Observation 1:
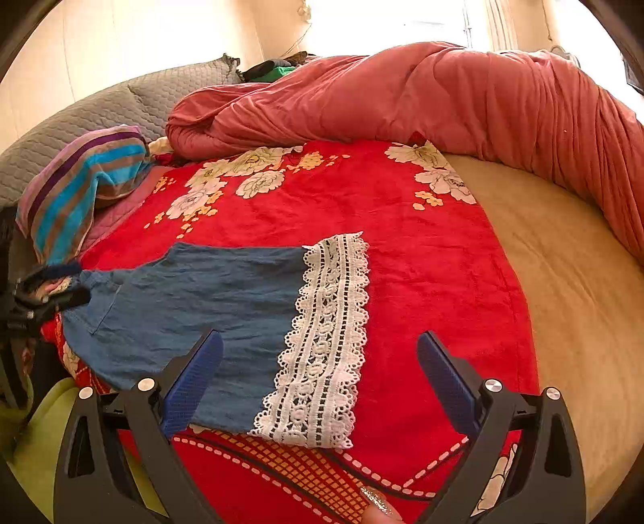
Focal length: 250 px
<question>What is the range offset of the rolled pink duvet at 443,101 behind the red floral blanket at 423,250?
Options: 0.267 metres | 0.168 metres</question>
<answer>0.168 metres</answer>
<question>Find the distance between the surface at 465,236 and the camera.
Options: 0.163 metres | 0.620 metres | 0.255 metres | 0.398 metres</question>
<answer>0.255 metres</answer>
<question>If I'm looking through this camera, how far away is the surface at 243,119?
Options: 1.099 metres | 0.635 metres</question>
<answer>0.635 metres</answer>
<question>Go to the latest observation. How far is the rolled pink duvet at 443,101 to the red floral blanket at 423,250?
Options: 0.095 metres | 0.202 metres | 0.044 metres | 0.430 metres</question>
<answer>0.430 metres</answer>
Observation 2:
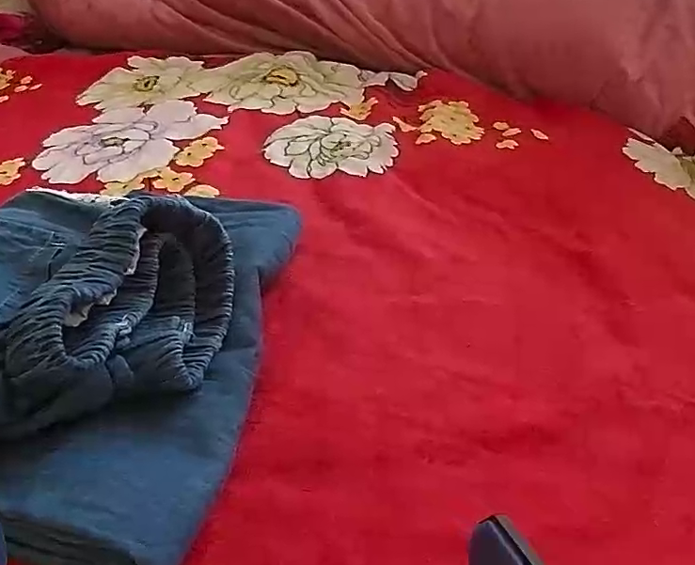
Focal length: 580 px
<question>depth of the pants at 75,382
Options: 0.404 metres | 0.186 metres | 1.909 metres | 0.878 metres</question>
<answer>0.186 metres</answer>
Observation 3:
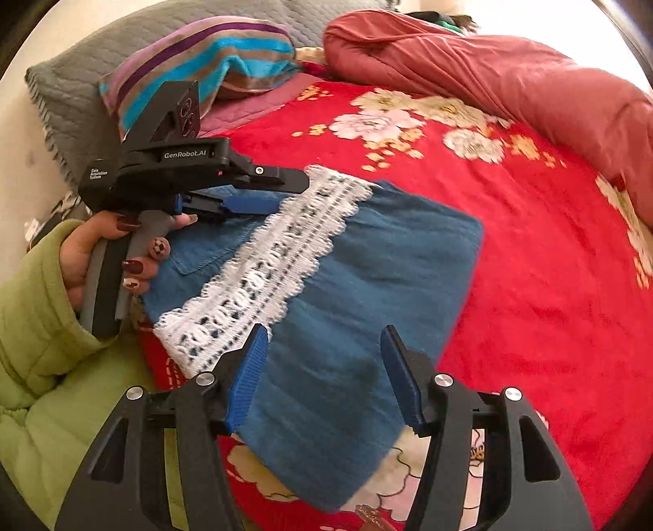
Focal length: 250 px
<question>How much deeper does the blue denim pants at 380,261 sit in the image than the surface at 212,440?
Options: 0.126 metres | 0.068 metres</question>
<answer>0.126 metres</answer>
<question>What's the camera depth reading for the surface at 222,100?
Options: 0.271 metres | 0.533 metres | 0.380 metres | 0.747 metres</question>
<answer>0.533 metres</answer>
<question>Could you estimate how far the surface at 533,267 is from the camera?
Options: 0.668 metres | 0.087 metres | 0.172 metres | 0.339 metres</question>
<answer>0.172 metres</answer>
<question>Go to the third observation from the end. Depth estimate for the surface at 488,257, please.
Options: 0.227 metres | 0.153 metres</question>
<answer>0.227 metres</answer>
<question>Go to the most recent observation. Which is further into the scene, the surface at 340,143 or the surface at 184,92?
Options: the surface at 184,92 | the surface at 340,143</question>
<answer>the surface at 340,143</answer>
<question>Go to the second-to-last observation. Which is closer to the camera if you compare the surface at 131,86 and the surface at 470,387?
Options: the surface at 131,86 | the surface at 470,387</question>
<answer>the surface at 470,387</answer>
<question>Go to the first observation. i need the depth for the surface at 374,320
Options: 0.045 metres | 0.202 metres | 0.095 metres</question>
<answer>0.202 metres</answer>
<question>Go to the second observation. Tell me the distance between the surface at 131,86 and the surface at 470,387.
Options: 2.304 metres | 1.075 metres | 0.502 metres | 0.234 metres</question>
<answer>0.502 metres</answer>
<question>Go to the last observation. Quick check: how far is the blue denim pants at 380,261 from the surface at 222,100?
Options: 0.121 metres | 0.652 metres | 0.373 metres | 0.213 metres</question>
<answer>0.652 metres</answer>
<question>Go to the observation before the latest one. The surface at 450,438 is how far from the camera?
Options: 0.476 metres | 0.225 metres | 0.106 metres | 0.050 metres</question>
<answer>0.225 metres</answer>
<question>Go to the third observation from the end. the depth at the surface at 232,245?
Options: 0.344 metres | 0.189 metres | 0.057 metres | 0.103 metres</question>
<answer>0.344 metres</answer>
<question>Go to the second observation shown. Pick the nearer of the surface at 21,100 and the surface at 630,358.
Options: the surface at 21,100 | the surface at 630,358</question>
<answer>the surface at 630,358</answer>
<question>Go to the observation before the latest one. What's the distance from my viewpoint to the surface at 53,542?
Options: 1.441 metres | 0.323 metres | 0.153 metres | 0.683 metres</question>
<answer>0.153 metres</answer>
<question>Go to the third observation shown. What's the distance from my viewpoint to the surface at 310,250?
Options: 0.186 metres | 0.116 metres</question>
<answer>0.186 metres</answer>
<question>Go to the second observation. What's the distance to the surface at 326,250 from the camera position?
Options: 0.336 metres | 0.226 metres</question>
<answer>0.336 metres</answer>
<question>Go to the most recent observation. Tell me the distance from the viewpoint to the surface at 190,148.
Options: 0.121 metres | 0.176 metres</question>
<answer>0.121 metres</answer>
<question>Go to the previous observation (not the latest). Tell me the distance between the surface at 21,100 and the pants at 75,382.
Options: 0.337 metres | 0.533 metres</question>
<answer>0.533 metres</answer>
